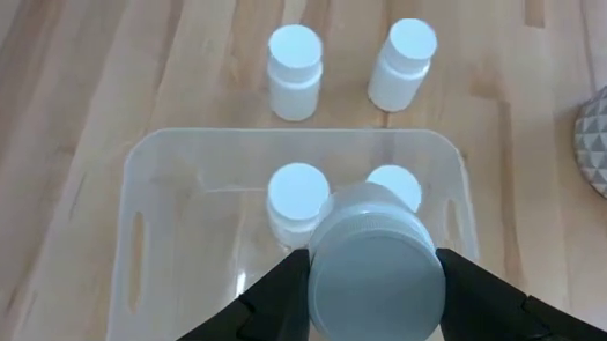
**If the bottle near (409, 46) and the cap near (294, 65) swapped places, which one would move rightward in the picture, the cap near (294, 65) or the bottle near (409, 46)?**
the cap

**Viewing this photo upside down, on which side of the cap near (294, 65) does the bottle near (409, 46) appear: right or left?**
left

